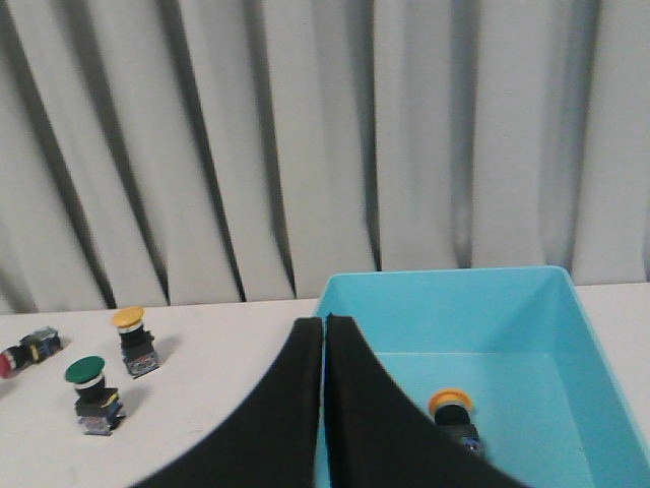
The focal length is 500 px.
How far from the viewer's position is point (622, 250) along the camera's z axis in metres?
0.62

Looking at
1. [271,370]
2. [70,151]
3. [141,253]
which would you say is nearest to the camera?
[271,370]

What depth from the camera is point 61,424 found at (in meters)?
0.55

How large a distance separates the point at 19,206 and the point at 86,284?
5.80 inches

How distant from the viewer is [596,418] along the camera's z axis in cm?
38.3

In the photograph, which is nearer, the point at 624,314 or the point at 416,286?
the point at 416,286

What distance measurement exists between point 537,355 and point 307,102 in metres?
0.38

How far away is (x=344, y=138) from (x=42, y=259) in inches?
19.90

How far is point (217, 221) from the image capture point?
0.71 m

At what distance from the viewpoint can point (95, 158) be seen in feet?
2.19

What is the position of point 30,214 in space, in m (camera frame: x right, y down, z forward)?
(-0.421, -0.026, 0.730)

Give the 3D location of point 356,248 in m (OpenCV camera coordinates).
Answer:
(0.048, 0.022, 0.677)

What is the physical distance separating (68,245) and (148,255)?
0.12 meters

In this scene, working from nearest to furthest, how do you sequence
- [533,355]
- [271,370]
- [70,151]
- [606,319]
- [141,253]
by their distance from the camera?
[271,370] → [533,355] → [606,319] → [70,151] → [141,253]

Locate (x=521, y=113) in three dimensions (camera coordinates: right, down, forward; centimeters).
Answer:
(22.3, -13.2, 56.1)

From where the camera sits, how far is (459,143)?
0.62 metres

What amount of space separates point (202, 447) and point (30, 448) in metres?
0.57

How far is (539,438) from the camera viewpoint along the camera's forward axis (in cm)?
43.8

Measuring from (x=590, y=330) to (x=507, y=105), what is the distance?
0.27 meters

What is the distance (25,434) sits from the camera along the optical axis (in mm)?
544

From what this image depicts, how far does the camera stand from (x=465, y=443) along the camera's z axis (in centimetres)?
39.4

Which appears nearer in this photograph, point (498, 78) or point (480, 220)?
point (498, 78)

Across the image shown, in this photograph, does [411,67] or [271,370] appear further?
[411,67]
